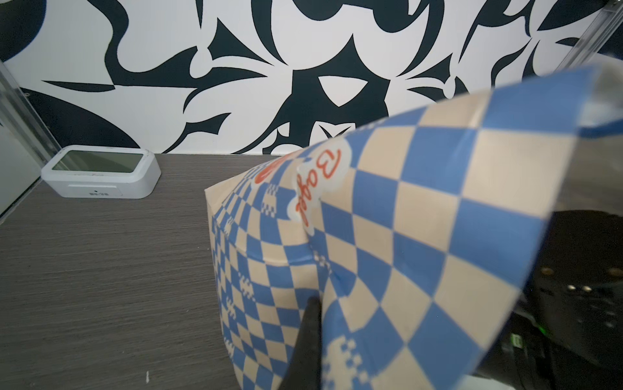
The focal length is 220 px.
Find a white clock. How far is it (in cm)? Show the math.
Position in the image: (85, 171)
Edge pixels: (100, 198), (101, 146)
Apparent span = √((101 - 100)² + (198 - 146)²) = 52 px
Physical span ≈ 8.4 cm
Distance from the camera = focal length · physical span / apparent span = 220 · 8.4 / 52 = 35.5 cm
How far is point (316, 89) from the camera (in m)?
0.491
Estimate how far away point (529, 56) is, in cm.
54.9
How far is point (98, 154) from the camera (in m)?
0.367
